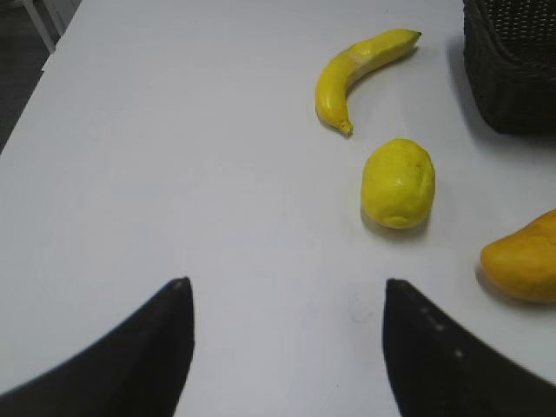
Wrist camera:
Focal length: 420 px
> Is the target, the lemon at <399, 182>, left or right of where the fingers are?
For the lemon at <399, 182>, it's right.
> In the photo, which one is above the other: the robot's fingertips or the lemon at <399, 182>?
In the photo, the lemon at <399, 182> is above the robot's fingertips.
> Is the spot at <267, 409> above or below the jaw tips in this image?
In the image, the spot at <267, 409> is below the jaw tips.
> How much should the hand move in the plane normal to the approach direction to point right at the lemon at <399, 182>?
It's 3.9 in right and 1.8 in down.
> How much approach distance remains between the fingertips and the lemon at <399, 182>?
About 9.7 in, forward only.
